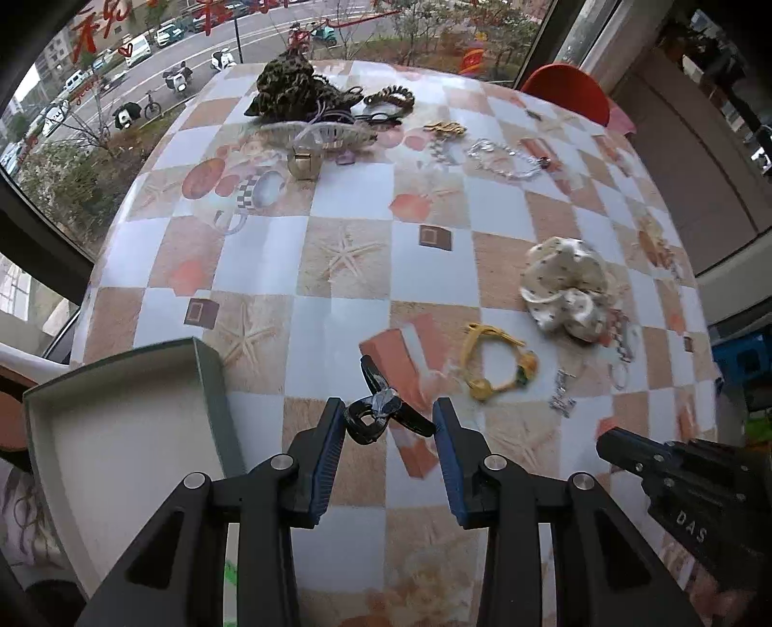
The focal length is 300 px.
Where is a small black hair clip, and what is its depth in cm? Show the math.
Location: (384, 405)
Edges: (352, 438), (398, 395)
Size in the image = sqrt((398 - 352)^2 + (438 - 395)^2) = 63 px
Actual size ≈ 2.6 cm
Depth = focal length * actual size / size in the image = 300 * 2.6 / 63 = 12.4 cm
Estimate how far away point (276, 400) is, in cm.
16.8
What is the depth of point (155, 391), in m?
0.15
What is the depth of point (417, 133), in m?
0.25
